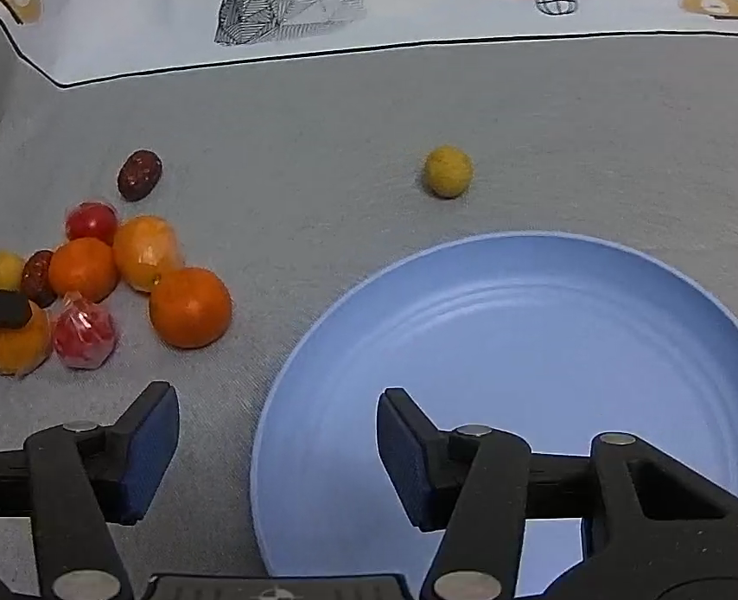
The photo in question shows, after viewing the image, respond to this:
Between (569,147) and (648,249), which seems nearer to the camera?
(648,249)

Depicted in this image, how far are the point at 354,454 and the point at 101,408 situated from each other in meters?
0.122

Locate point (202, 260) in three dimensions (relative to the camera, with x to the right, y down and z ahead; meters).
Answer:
(-0.088, -0.021, 0.336)

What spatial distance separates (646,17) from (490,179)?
0.747 ft

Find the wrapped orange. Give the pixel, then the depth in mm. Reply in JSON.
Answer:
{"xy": [14, 338], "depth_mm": 278}

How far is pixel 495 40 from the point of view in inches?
17.38

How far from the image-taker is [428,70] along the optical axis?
42.5cm

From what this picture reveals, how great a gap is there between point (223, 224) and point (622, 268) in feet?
0.696

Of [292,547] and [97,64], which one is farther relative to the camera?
[97,64]

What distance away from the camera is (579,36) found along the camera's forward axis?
43.2 cm

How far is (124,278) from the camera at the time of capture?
1.045 ft

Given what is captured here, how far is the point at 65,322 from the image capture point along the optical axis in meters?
0.277

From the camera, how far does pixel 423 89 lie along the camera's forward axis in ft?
1.347

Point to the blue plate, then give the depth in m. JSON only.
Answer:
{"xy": [674, 326], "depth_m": 0.256}

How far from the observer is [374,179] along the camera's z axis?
1.183 ft

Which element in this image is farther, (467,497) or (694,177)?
(694,177)

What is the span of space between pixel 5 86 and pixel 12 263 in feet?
0.682

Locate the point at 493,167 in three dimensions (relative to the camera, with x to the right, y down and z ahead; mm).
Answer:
(71, -73, 355)

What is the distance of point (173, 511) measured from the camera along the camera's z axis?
0.245 metres
